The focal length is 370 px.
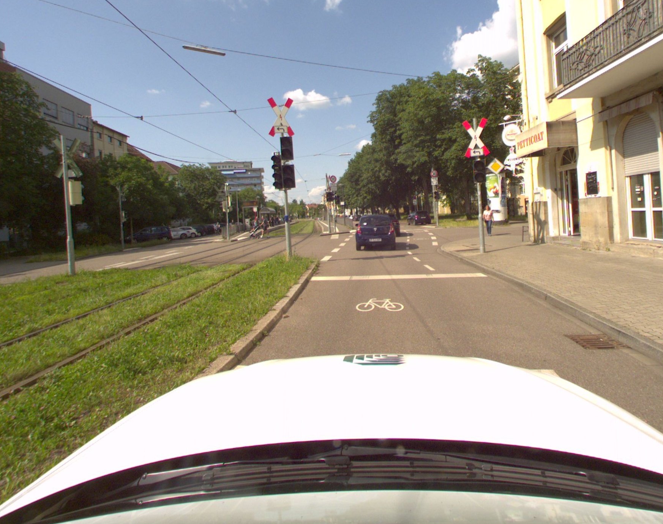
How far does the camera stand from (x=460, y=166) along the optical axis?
28509 millimetres

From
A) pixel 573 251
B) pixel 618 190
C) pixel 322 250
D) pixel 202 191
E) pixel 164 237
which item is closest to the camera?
pixel 618 190

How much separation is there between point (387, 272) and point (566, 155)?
27.7ft

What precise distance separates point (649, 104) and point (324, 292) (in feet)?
27.6

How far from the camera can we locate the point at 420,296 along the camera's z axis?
6757mm

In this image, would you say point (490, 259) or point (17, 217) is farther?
point (17, 217)

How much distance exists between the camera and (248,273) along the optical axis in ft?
30.5

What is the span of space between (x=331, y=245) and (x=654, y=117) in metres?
13.3

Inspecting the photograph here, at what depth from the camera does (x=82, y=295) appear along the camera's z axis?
28.8 ft

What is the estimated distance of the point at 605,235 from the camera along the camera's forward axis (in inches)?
367

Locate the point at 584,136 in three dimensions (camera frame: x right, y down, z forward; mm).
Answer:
(7375, -3565, 9663)

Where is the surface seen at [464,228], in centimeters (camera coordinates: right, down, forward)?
(961, -233, 2534)

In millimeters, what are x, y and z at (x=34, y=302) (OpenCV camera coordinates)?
(-6123, 771, 8554)

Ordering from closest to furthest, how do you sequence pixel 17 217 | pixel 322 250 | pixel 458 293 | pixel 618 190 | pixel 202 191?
1. pixel 458 293
2. pixel 618 190
3. pixel 322 250
4. pixel 17 217
5. pixel 202 191

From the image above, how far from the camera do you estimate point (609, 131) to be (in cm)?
872

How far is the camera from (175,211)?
2093 inches

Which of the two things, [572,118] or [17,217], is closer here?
[572,118]

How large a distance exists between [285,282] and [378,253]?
7.87m

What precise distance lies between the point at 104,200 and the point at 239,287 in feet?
103

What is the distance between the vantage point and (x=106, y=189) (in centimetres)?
3647

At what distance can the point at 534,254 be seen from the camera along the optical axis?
10051mm

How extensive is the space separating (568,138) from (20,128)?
103ft

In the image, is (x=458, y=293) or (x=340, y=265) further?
(x=340, y=265)
